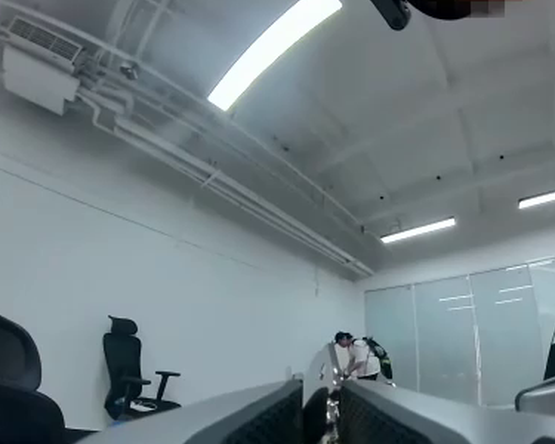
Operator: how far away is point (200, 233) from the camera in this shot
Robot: About 2.68 m
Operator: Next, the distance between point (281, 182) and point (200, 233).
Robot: About 1.42 m
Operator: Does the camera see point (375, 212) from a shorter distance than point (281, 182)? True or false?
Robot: False
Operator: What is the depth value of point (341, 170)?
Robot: About 3.57 m
